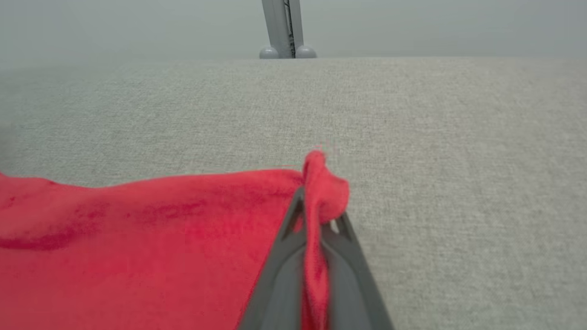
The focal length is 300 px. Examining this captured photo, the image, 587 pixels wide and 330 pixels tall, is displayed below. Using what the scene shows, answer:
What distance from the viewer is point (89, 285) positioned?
0.408 feet

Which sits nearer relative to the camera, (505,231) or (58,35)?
(505,231)

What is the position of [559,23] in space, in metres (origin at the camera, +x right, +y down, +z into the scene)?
(0.425, -0.228, 0.429)

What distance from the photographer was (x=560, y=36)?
0.441 meters

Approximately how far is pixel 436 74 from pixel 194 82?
209 mm

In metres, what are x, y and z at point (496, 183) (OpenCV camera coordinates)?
(0.109, 0.010, 0.148)

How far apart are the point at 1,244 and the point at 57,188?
36 millimetres

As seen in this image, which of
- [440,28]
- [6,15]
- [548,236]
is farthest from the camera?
[6,15]

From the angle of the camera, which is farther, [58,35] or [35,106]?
[58,35]

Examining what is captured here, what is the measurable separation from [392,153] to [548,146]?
95 millimetres

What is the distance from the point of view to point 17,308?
124mm

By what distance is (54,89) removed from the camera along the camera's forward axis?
29.1cm

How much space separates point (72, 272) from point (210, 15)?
0.530m

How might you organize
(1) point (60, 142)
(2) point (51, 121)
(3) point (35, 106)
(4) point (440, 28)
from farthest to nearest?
(4) point (440, 28) → (3) point (35, 106) → (2) point (51, 121) → (1) point (60, 142)

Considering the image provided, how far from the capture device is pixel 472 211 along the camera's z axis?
0.450 ft

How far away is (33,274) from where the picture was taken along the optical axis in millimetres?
130

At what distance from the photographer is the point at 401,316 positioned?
10.9 centimetres

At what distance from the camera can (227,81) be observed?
26.5 centimetres

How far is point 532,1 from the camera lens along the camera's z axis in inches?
16.51

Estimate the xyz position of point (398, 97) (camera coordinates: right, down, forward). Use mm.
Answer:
(78, -51, 215)

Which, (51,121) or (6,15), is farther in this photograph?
(6,15)

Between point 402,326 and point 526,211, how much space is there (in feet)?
0.289

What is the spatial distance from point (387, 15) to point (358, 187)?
0.441 metres
